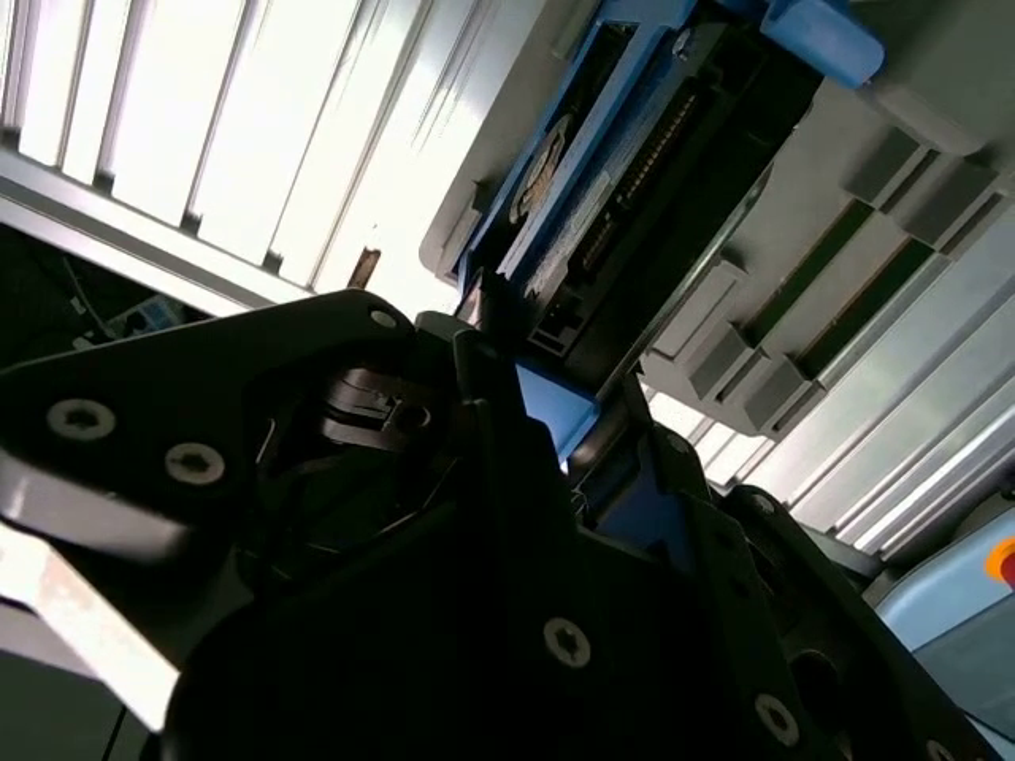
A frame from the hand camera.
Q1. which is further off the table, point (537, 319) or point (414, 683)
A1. It's point (414, 683).

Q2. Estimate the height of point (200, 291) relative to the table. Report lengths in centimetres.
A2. It's 0.0cm up.

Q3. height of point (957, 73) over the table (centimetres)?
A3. It's 14.6cm up.

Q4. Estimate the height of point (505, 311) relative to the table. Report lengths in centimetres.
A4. It's 15.6cm up.

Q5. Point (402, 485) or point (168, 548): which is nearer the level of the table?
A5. Point (402, 485) is lower.

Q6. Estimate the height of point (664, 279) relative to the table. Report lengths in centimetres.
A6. It's 16.9cm up.

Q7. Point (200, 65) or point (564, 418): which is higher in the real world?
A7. It's point (564, 418).

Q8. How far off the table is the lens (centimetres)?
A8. It's 28.5cm up.

